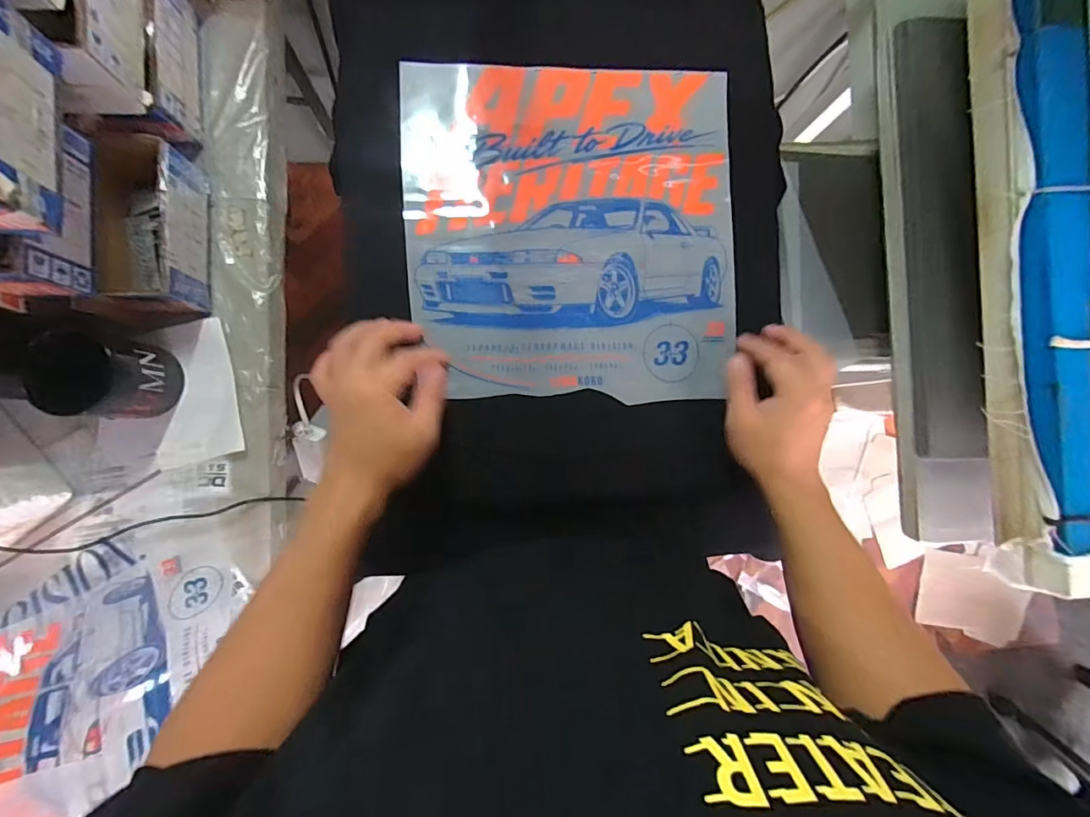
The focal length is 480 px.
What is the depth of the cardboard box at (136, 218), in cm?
48.9
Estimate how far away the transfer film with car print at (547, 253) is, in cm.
44.0
